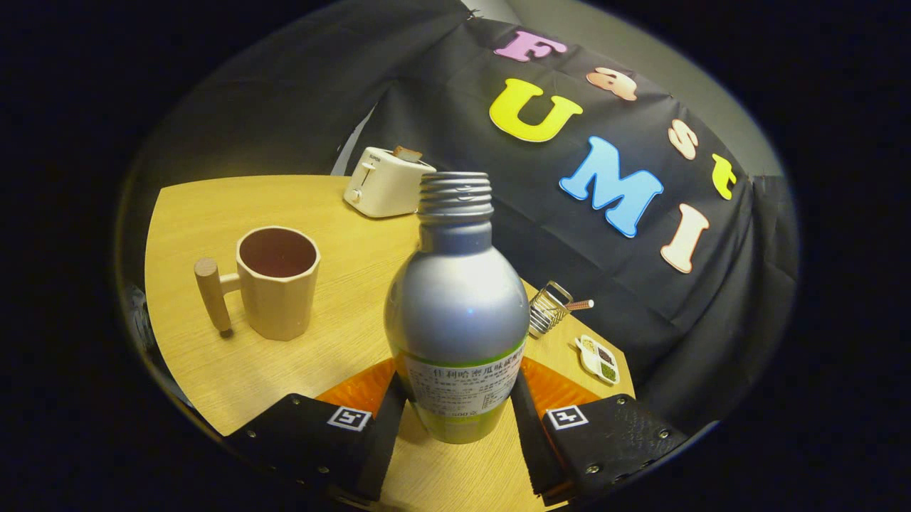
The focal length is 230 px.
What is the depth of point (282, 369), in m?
0.16
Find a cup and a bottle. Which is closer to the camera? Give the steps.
Cup: pixel (273, 279), depth ≈ 14.5 cm
Bottle: pixel (457, 299), depth ≈ 7.5 cm
Depths: 7.5 < 14.5
Answer: bottle
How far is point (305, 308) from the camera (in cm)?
19.4
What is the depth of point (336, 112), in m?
0.68
